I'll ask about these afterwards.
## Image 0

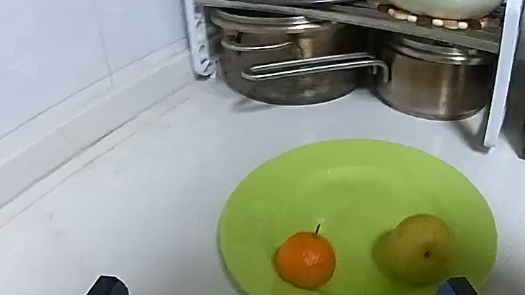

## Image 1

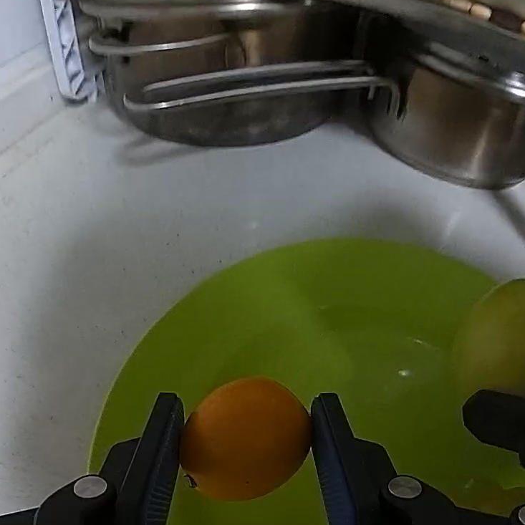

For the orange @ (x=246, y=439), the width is four centimetres.
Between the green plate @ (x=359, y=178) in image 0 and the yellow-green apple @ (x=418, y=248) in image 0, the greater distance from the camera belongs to the green plate.
